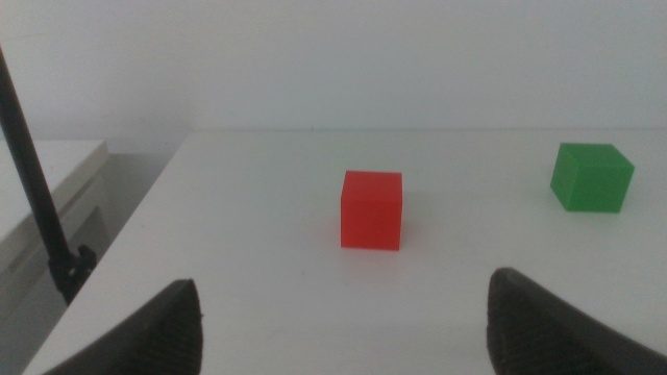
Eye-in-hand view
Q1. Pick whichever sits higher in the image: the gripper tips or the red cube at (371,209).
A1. the red cube at (371,209)

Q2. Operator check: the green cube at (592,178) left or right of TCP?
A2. right

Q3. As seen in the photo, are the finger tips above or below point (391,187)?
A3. below

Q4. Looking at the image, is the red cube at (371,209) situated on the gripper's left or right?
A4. right

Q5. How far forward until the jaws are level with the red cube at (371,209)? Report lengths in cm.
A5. 26.8 centimeters

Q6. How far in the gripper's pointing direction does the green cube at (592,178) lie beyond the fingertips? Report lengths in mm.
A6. 326 millimeters

